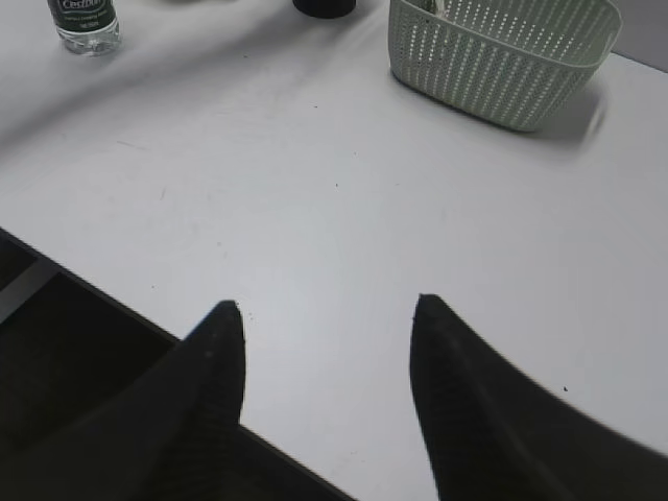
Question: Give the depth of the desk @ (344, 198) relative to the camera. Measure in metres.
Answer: 0.434m

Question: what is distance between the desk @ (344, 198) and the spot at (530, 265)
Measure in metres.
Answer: 0.159m

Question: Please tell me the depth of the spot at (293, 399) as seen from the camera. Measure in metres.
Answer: 0.330m

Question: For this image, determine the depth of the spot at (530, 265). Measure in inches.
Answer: 16.0in

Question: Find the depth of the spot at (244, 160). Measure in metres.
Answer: 0.453m

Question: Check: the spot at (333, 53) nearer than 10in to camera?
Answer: No

